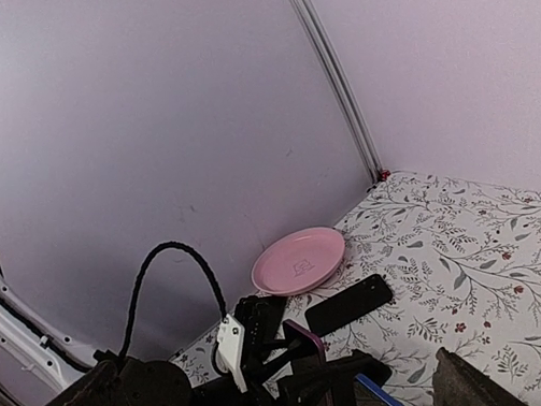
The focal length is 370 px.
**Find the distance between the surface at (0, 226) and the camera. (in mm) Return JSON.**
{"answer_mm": 537}

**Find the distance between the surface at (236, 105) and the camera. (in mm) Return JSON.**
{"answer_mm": 728}

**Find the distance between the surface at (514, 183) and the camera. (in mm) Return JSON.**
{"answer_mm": 598}

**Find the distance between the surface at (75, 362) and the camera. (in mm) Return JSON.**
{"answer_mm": 322}

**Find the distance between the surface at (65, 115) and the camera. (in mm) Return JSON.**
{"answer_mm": 568}

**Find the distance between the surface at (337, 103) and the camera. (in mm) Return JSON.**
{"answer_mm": 851}

